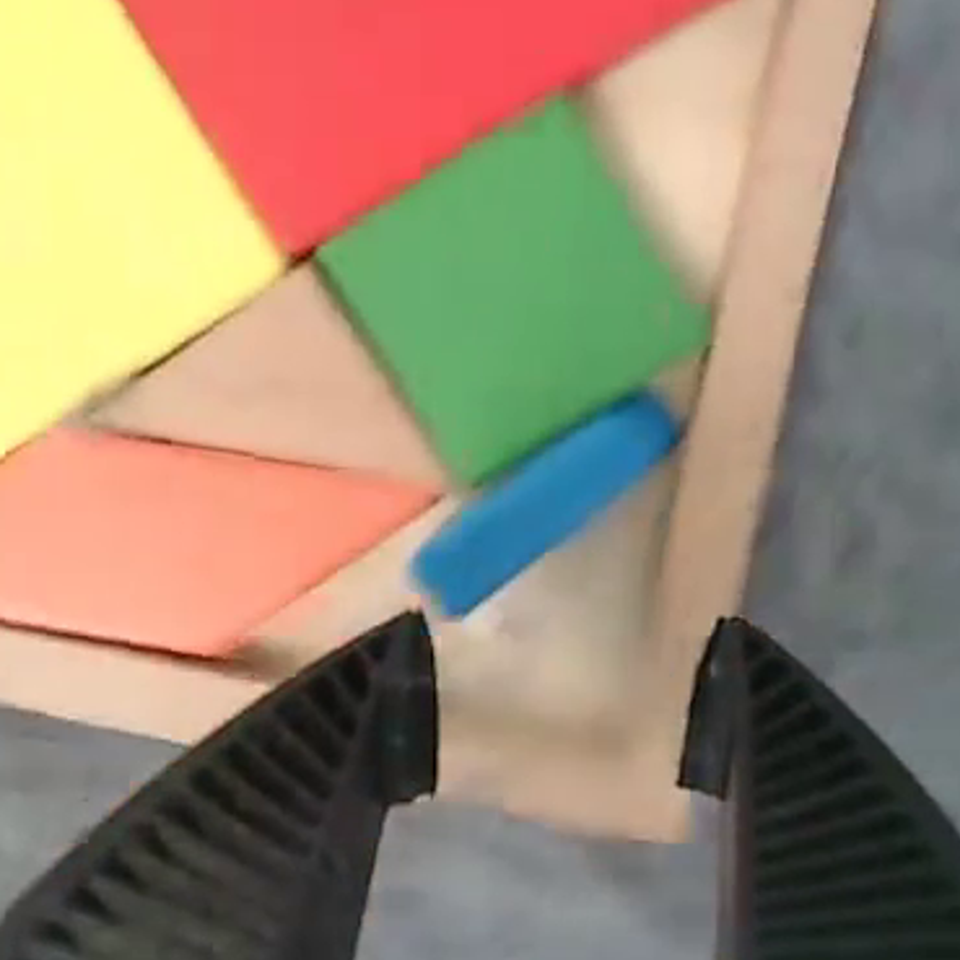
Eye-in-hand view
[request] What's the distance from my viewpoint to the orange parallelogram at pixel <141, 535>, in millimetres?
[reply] About 160 mm from the camera.
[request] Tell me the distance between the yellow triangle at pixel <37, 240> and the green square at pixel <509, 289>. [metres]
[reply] 0.064 m
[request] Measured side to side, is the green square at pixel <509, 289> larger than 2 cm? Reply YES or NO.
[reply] YES
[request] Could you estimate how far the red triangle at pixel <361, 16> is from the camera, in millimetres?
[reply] The red triangle at pixel <361, 16> sits about 155 mm away.
